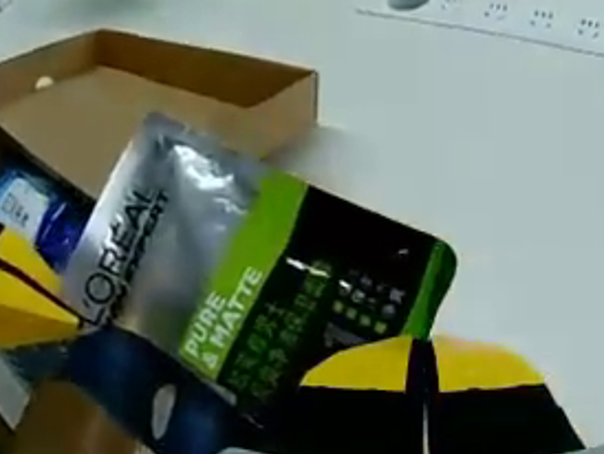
The camera's distance to the socket strip at pixel (523, 23) is greater than its distance to the pouch at pixel (243, 285) by 167 millimeters.
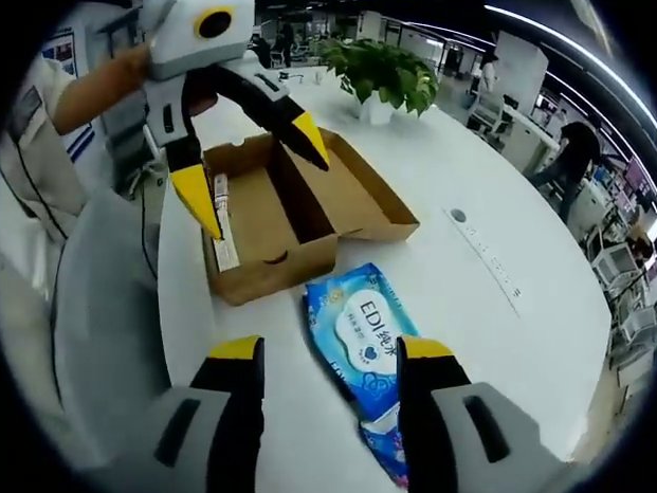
The camera's distance to the spot at (232, 117) is greater than its distance to the shoe box at pixel (271, 218) by 273 millimeters.
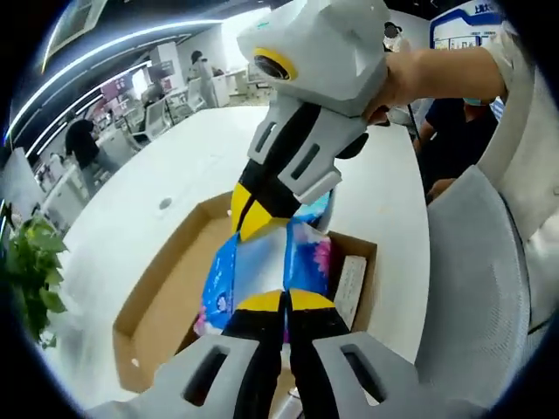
The camera's distance to the spot at (257, 114) is greater than its distance to the spot at (361, 292) by 569 millimeters.
